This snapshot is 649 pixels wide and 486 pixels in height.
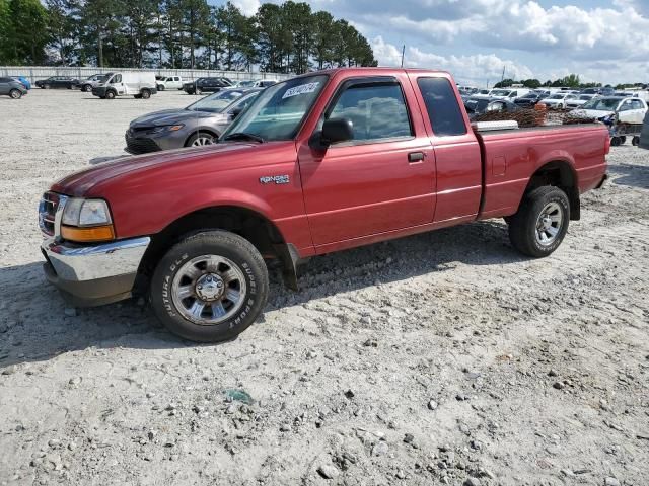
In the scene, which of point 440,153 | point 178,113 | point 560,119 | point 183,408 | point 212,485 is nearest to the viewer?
point 212,485

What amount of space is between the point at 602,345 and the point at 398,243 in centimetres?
253

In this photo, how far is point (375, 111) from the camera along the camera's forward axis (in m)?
4.26

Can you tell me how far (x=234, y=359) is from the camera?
345cm

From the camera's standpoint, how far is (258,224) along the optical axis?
393 centimetres

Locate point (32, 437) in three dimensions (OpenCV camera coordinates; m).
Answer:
(-1.53, 1.02, 2.65)

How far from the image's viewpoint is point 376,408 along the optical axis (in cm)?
293

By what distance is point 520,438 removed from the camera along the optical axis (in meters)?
2.70

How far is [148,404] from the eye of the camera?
295 centimetres

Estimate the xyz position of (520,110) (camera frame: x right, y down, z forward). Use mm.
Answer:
(2671, -1801, 6895)

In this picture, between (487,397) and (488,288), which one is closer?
(487,397)

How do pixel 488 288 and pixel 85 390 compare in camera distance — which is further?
pixel 488 288

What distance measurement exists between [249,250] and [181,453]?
148 centimetres

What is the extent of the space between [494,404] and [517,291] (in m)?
1.86

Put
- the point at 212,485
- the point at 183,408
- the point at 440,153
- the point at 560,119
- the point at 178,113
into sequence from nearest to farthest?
the point at 212,485
the point at 183,408
the point at 440,153
the point at 560,119
the point at 178,113

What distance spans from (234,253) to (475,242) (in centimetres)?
344

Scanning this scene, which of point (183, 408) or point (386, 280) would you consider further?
point (386, 280)

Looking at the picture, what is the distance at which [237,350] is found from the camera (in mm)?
3564

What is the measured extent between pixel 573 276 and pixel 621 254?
3.64 ft

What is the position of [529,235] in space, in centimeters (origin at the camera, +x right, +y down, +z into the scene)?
(213, -8, 525)

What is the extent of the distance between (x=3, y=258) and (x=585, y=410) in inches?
209

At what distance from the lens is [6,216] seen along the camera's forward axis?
6.58m

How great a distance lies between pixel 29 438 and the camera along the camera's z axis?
8.68 ft
